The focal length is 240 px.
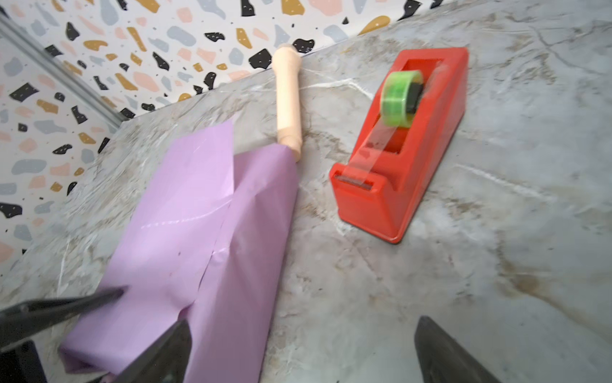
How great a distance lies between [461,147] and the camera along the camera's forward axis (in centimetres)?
22.7

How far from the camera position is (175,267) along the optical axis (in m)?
0.190

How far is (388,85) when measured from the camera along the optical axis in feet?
0.639

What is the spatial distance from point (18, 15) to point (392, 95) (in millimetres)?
846

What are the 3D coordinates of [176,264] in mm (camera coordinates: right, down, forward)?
(-103, 54, 192)

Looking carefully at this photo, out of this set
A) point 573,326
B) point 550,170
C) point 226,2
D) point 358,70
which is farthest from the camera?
point 226,2

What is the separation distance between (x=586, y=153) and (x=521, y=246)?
87 millimetres

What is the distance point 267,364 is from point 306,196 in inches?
5.98

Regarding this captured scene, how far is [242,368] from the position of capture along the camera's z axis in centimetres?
17.4

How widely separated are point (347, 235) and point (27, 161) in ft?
2.629

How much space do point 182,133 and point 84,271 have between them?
0.276 m

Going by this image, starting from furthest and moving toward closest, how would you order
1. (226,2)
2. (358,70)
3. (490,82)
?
(226,2)
(358,70)
(490,82)

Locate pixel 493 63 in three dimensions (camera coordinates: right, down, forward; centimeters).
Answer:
(20.2, -12.9, 26.4)

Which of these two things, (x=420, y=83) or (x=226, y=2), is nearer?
(x=420, y=83)

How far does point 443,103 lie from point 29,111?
35.00 inches

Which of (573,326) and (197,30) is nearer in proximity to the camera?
(573,326)

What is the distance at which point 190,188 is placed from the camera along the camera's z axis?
21.7 centimetres

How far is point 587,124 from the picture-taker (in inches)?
7.61

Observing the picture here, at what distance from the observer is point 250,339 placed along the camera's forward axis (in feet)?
0.599

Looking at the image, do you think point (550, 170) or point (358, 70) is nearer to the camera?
point (550, 170)

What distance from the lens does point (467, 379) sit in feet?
0.217

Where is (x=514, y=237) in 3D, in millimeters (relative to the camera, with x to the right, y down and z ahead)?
(148, 30, 174)

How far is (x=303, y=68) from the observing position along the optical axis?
0.436 meters
